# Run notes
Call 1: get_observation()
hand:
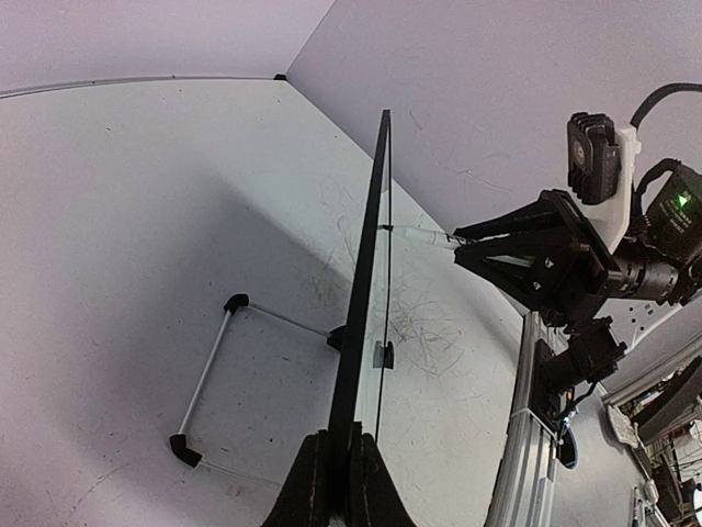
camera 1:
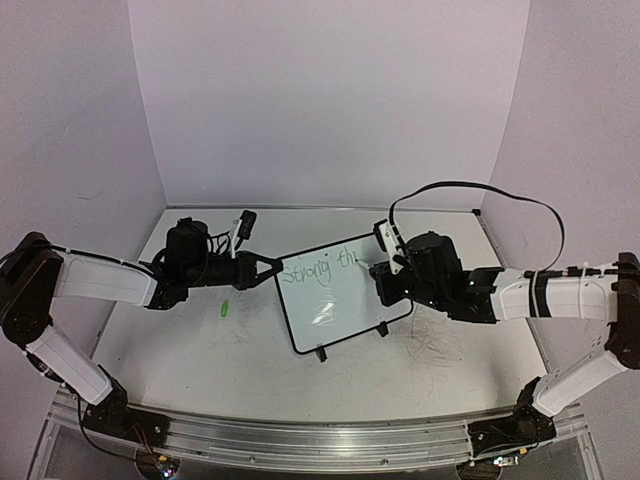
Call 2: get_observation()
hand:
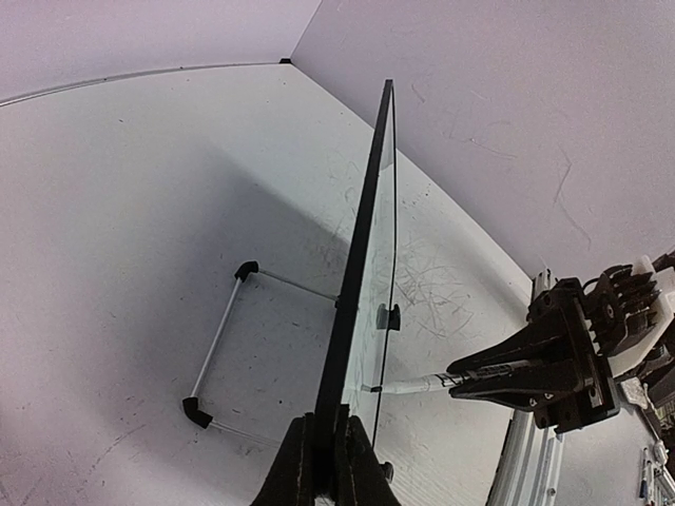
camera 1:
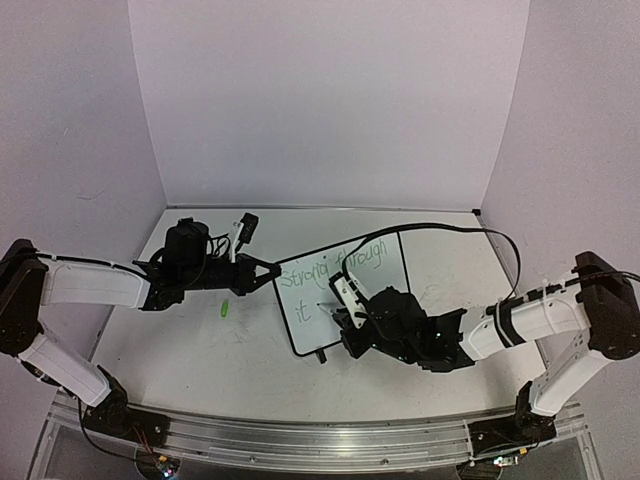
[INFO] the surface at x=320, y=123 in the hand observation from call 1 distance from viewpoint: 70.8 centimetres
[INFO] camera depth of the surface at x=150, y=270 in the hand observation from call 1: 29.4 centimetres
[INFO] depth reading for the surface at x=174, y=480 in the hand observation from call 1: 20.0 centimetres
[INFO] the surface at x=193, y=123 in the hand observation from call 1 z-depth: 46.4 centimetres
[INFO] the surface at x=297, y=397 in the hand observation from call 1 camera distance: 30.1 centimetres
